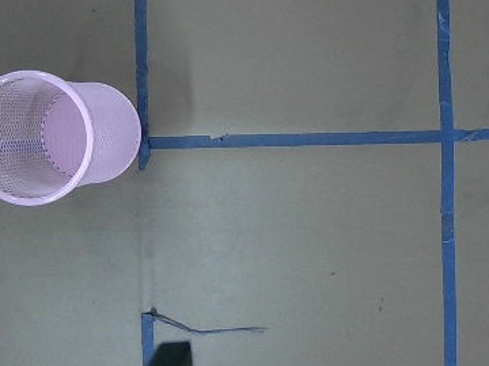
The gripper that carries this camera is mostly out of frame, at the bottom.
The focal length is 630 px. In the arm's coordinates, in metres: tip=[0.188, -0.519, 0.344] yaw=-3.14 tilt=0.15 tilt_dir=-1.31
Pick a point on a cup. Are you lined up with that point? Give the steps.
Cup: pixel (49, 136)
Spot straight below the gripper: (370, 215)
Error right in the picture ≈ -0.259 m
Error up in the picture ≈ 0.069 m
Picture right, in the arm's axes = (cos(yaw), sin(yaw)) = (cos(-3.14), sin(-3.14)) = (-1.000, -0.002)
Picture up, in the arm's axes = (-sin(yaw), cos(yaw)) = (0.002, -1.000)
Move = error right × picture right + error up × picture up = -0.259 × (-1.000, -0.002) + 0.069 × (0.002, -1.000) = (0.259, -0.068) m
Target = tip + move = (0.188, -0.519) + (0.259, -0.068) = (0.447, -0.587) m
Distance to move = √(0.259² + (-0.068)²) = 0.268 m
Lined up (within 0.02 m)? 0.268 ≥ 0.02, so no
